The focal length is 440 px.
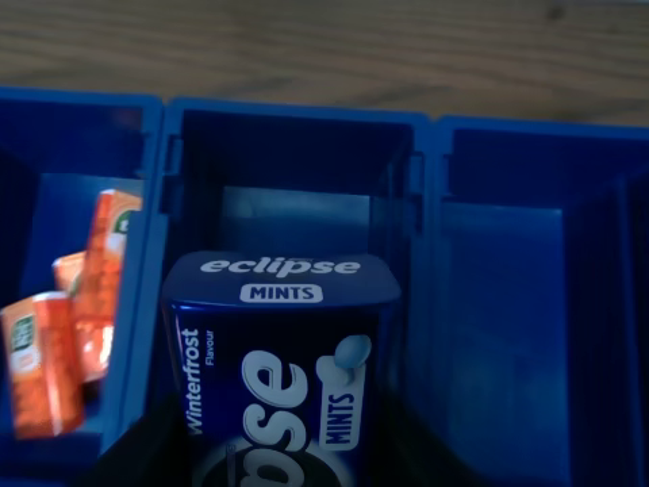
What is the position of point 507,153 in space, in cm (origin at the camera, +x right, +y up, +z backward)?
(7.5, 3.7, -18.9)

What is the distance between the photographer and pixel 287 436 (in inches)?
2.61

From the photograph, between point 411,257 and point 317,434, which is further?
point 411,257

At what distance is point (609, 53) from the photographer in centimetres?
27.7

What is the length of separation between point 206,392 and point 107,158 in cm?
18.2

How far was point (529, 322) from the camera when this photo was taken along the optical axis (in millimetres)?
234

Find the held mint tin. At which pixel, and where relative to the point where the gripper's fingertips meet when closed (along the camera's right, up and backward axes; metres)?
(280, 365), offset (0.001, 0.014, 0.035)

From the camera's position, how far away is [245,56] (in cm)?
26.2

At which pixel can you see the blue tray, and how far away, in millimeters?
(509,311), 235 millimeters

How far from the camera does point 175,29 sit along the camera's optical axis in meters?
0.262

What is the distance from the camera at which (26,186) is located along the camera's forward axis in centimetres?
21.6

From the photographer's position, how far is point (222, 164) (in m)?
0.209

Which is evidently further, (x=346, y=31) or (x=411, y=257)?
(x=346, y=31)

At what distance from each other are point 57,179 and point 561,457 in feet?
0.963

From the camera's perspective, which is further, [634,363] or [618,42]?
[618,42]

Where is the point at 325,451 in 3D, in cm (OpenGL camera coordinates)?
(0.0, -3.2, -6.7)

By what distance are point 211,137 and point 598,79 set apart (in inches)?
9.13

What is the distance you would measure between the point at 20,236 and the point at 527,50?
0.302m

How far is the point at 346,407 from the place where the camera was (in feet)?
0.216
